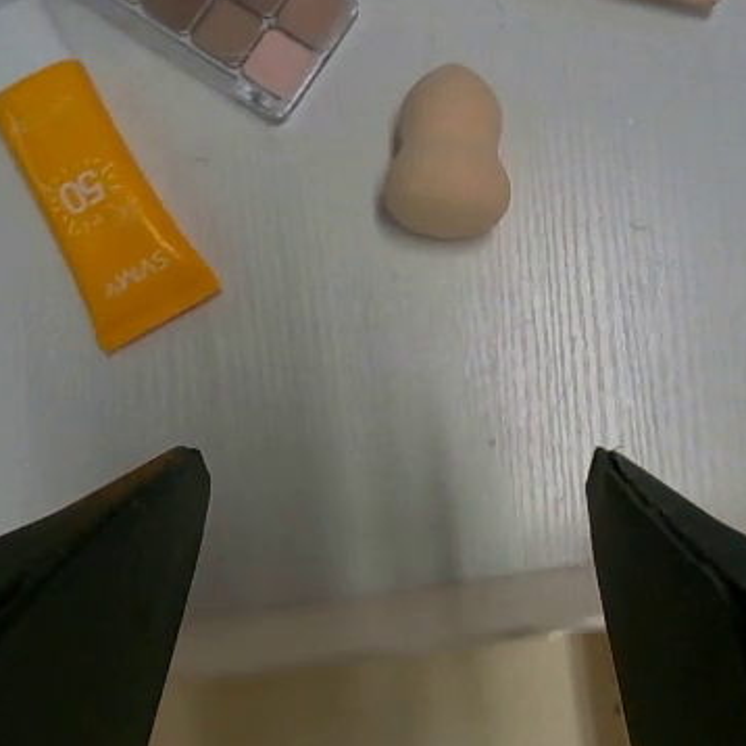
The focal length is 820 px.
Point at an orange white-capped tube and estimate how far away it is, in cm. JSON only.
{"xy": [140, 274], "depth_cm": 26.5}
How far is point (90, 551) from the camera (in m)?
0.101
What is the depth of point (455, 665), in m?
0.265
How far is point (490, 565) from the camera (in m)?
0.271
